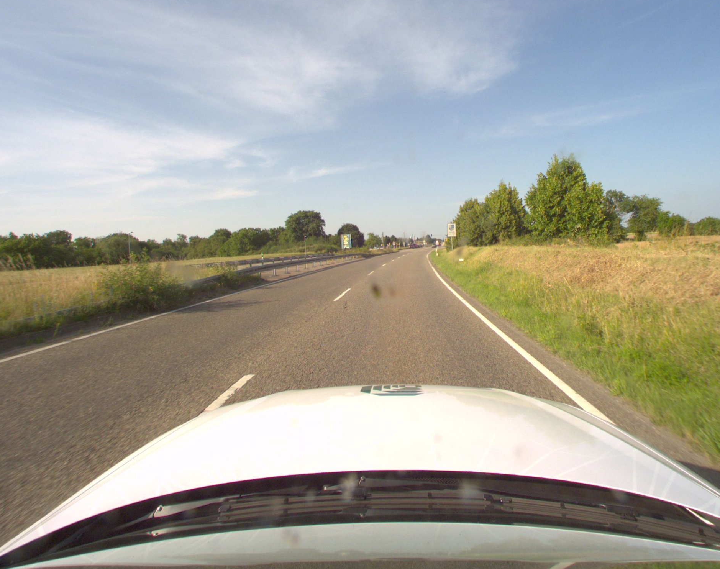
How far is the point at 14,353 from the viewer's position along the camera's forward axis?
602cm

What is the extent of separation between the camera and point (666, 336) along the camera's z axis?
4.47 m

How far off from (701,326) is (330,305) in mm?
7292

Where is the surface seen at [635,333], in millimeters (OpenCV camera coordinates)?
(3776, 663, 4905)

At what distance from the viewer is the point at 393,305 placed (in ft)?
30.9

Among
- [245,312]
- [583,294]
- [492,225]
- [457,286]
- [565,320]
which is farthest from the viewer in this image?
[492,225]

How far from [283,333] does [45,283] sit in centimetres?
589

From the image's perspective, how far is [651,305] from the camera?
5139mm

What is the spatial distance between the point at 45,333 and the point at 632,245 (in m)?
14.5

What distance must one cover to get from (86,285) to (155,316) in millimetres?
2286

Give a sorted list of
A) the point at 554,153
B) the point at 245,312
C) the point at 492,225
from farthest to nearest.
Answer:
the point at 492,225 → the point at 554,153 → the point at 245,312

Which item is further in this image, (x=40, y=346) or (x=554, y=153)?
(x=554, y=153)

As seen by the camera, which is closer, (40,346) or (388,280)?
(40,346)

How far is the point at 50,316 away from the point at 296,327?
4409 mm

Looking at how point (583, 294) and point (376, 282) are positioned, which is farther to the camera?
point (376, 282)

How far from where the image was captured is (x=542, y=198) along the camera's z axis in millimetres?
17571

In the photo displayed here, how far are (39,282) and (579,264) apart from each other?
40.5 feet

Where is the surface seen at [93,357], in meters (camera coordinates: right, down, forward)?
(-3.76, 0.99, 5.72)

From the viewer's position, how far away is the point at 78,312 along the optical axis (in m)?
7.91

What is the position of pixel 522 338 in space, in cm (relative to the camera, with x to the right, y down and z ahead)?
(266, 85, 597)

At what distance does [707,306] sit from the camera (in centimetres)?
443

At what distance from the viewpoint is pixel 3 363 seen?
5540 millimetres

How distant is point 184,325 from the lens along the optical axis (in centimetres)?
763
